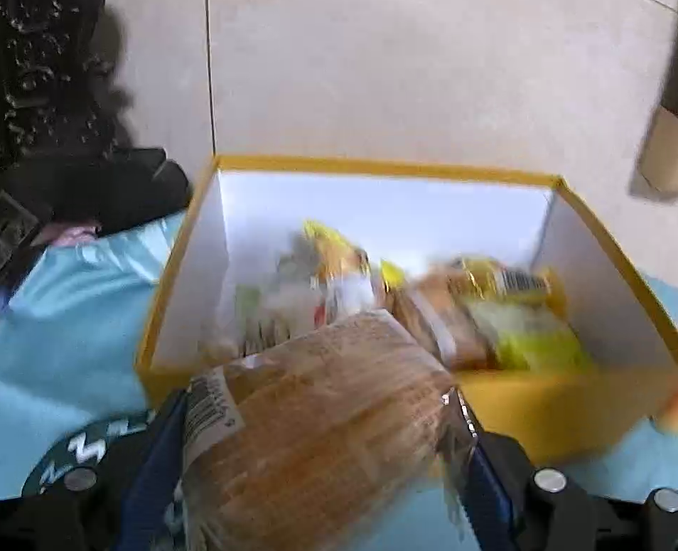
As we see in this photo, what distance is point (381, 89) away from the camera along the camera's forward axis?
0.385 metres

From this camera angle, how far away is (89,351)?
320 mm

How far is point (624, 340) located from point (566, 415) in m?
0.111

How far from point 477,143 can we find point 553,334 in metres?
0.230

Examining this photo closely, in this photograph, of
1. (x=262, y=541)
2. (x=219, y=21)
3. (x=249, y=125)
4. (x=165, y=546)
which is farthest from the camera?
(x=249, y=125)

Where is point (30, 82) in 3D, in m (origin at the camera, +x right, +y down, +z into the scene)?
(-0.277, -0.179, 0.296)

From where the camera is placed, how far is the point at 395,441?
9.3cm

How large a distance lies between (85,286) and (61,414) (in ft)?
0.464

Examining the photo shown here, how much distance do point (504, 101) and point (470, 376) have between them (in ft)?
1.003

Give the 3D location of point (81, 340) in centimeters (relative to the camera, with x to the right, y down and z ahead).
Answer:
(-22.2, 5.6, 32.8)

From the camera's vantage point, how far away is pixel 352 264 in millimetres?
298

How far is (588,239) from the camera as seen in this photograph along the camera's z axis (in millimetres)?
329

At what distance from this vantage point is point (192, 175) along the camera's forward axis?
0.451 metres

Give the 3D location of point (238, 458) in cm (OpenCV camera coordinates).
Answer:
(-2.2, 4.0, 8.8)

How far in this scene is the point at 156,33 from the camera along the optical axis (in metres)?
0.350

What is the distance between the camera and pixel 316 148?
0.428m

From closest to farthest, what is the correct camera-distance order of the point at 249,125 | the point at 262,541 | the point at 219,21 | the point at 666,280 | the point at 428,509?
the point at 262,541
the point at 428,509
the point at 219,21
the point at 249,125
the point at 666,280

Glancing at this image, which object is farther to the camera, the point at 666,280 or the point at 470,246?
the point at 666,280

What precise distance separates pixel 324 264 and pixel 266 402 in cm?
20.1

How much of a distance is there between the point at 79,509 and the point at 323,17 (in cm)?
39.5

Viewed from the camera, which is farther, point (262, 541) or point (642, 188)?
point (642, 188)

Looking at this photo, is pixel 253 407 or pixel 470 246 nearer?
pixel 253 407

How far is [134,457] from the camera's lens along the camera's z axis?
7.7 cm
